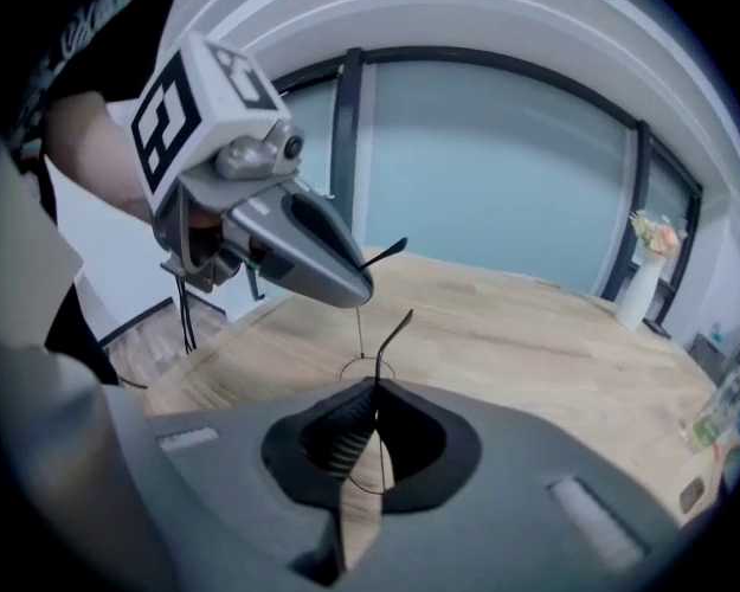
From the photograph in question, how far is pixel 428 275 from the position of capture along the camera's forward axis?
17.84 inches

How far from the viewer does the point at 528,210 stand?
666mm

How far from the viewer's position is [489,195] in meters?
0.71

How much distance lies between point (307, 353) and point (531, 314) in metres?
0.42

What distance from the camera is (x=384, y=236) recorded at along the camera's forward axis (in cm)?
101.8

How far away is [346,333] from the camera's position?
0.24m

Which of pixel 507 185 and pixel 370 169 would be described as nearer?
pixel 507 185

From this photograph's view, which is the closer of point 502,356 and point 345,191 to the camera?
point 502,356

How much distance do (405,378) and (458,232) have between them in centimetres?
90.0

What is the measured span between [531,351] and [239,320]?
0.45 m

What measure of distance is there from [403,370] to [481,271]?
1.601 ft

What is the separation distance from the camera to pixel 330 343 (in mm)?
221

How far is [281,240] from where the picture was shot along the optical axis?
8.8 cm

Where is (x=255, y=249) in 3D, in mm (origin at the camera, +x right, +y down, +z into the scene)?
(-70, -28, 97)

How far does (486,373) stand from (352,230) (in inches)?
41.00

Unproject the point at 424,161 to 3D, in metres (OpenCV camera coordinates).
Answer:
(0.274, -0.678, 0.754)

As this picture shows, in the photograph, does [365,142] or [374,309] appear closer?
[374,309]

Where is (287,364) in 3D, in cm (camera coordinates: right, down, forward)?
(-9.4, 7.7, 18.6)

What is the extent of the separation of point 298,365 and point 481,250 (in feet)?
3.26

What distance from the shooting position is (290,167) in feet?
0.38

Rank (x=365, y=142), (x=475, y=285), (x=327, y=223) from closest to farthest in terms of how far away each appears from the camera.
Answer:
1. (x=327, y=223)
2. (x=475, y=285)
3. (x=365, y=142)

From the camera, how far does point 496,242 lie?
797mm

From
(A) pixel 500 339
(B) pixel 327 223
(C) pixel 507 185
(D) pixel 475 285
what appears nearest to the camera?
(B) pixel 327 223
